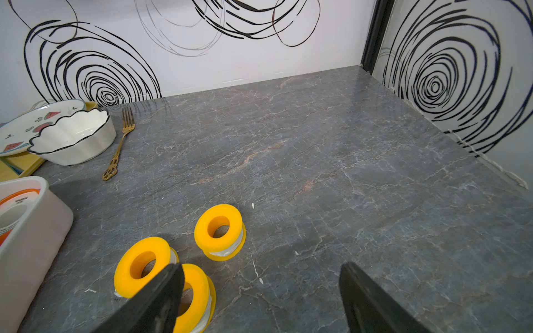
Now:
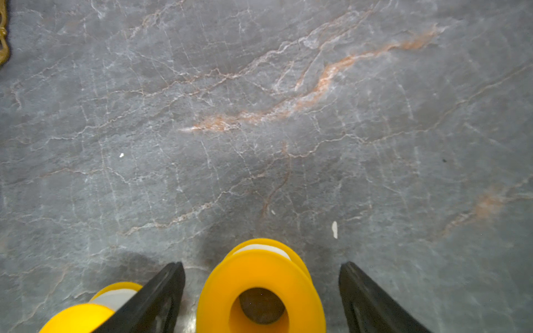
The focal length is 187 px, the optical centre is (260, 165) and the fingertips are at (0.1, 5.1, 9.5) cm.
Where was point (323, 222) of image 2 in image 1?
[248, 204]
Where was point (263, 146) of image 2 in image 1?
[223, 184]
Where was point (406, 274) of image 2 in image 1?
[282, 214]
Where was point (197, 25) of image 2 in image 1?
[198, 152]
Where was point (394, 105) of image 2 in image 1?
[271, 163]
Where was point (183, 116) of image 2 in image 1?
[190, 180]
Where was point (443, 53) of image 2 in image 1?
[285, 147]
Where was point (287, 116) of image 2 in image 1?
[232, 173]
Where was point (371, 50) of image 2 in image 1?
[261, 150]
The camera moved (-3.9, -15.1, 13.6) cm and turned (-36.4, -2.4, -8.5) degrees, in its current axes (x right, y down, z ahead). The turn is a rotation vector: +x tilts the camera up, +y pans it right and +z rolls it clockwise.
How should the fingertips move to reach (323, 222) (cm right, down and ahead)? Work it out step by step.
Same point in image 1: (248, 204)
Lens distortion: small
With the camera's turn undone = (248, 204) rotated by (36.4, 2.4, 8.5) degrees = (259, 78)
Parallax in y = 78 − 222 = -144 px
Pixels from centre = 78 − 165 = -87 px
Depth = (focal length × move down − pixels from centre × move ahead) ÷ parallax = (187 × (-15.1) − (-87) × 13.6) ÷ (-144) = (-2823.7 − (-1183.2)) ÷ (-144) = -1640.5 ÷ (-144) = 11.4 cm
Right of the camera ≈ 3.8 cm
Down from the camera ≈ 3.2 cm
From the fingertips = (right, down, depth) − fingertips = (3.8, 3.2, 11.4) − (0.1, 5.1, 9.5) = (3.7, -1.9, 1.9) cm
Between the fingers? no
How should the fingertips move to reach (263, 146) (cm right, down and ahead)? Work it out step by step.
Same point in image 1: (223, 184)
Lens distortion: small
With the camera's turn undone = (223, 184) rotated by (36.4, 2.4, 8.5) degrees = (233, 49)
Parallax in y = 49 − 146 = -97 px
Pixels from centre = 49 − 165 = -116 px
Depth = (focal length × move down − pixels from centre × move ahead) ÷ parallax = (187 × (-15.1) − (-116) × 13.6) ÷ (-97) = (-2823.7 − (-1577.6)) ÷ (-97) = -1246.1 ÷ (-97) = 12.8 cm
Right of the camera = (x − centre x) × depth ÷ focal length = (263 − 260) × 12.8 ÷ 187 = 0.2 cm
Down from the camera = (y − centre y) × depth ÷ focal length = (146 − 165) × 12.8 ÷ 187 = -1.3 cm
From the fingertips = (right, down, depth) − fingertips = (0.2, -1.3, 12.8) − (0.1, 5.1, 9.5) = (0.1, -6.4, 3.3) cm
Between the fingers? no
